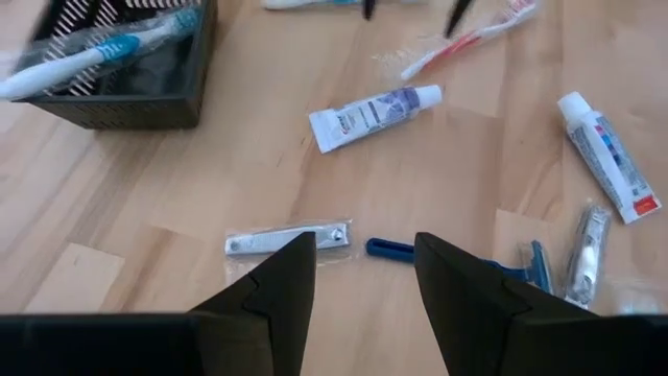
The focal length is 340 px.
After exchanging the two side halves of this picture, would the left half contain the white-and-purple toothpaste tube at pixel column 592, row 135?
yes
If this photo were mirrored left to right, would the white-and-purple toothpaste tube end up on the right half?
no
